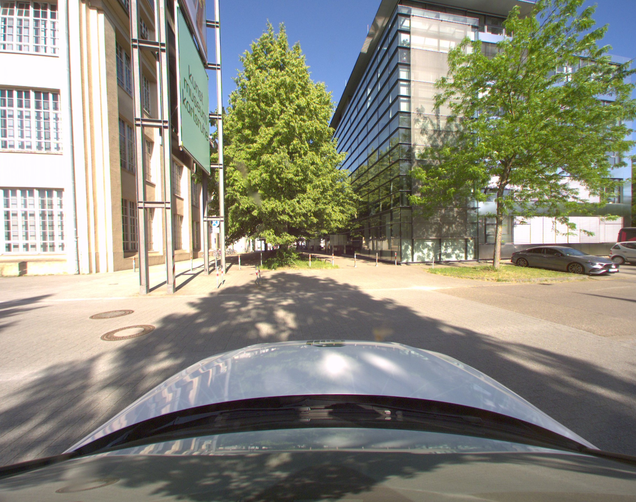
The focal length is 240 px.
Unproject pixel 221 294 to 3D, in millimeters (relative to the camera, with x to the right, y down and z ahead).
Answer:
(-3594, 1576, 8444)

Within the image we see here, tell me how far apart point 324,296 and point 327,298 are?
0.57ft

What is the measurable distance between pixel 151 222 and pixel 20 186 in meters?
7.17

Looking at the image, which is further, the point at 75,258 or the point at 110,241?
the point at 110,241

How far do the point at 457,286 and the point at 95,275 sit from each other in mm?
17926

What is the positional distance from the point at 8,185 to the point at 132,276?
8236 mm

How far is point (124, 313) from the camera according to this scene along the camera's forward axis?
563 cm

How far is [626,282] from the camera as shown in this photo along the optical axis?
32.7 ft

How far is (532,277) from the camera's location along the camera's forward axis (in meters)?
10.9

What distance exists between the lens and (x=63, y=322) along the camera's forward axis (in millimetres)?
4964

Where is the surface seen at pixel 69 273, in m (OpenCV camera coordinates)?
(-13.64, 1.27, 12.82)

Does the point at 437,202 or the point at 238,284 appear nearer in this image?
the point at 238,284

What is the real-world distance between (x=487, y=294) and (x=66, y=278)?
18.4 metres

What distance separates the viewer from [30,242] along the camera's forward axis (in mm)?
12999

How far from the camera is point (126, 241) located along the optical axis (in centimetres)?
1627

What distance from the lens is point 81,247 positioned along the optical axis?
1293 centimetres

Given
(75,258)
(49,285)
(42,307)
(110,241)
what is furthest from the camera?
(110,241)

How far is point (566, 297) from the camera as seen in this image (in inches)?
293

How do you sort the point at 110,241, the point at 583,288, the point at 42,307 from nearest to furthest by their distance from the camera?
1. the point at 42,307
2. the point at 583,288
3. the point at 110,241

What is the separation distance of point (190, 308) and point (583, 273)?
1754 cm

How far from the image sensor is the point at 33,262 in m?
12.6

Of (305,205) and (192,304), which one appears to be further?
(305,205)

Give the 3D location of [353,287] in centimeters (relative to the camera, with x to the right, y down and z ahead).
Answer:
(125, 150, 950)
